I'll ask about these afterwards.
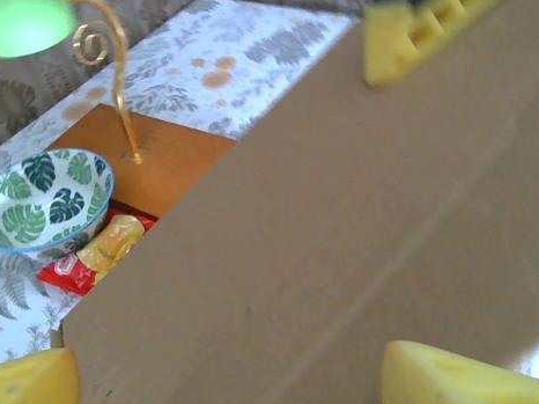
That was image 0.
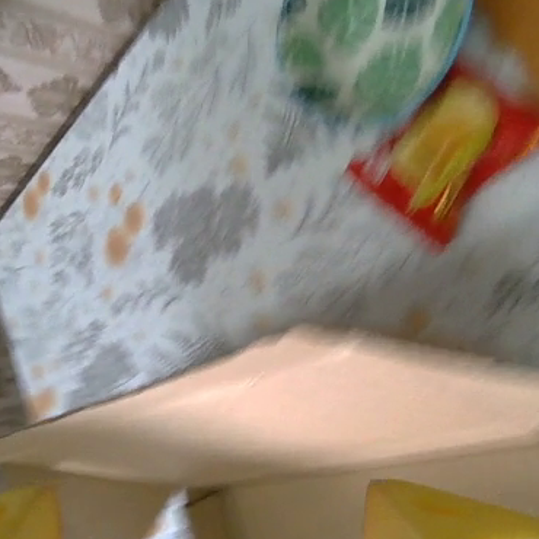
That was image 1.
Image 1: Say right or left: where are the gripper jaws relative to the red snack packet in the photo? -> left
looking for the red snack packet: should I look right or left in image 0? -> left
